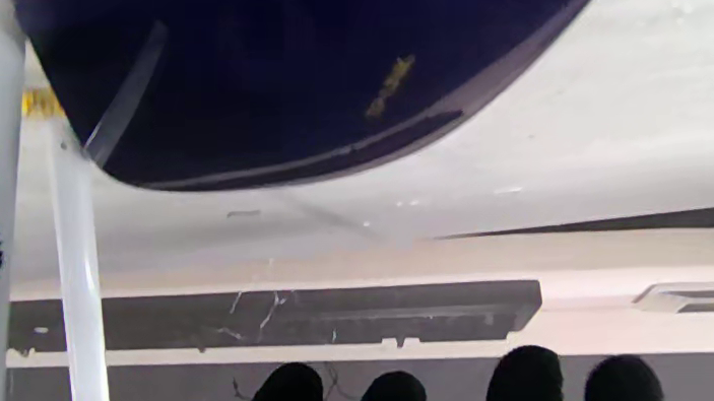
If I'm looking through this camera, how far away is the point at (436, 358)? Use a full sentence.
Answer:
Along the camera's viewing axis, the point at (436, 358) is 44.8 cm out.
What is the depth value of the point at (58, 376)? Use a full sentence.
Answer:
From where the picture was taken, the point at (58, 376) is about 48.1 cm away.
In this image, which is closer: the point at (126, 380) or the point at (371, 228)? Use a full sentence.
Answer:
Depth-wise, of the point at (126, 380) and the point at (371, 228), the nearer is the point at (371, 228).
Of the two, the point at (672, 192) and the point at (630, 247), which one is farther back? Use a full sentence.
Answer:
From the camera's viewpoint, the farther of the point at (672, 192) and the point at (630, 247) is the point at (630, 247).
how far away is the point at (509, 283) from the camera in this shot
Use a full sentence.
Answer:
Measured from the camera, the point at (509, 283) is 46.2 cm away.
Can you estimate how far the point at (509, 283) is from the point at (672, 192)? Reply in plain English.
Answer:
Straight-line distance, the point at (672, 192) to the point at (509, 283): 13.6 cm.
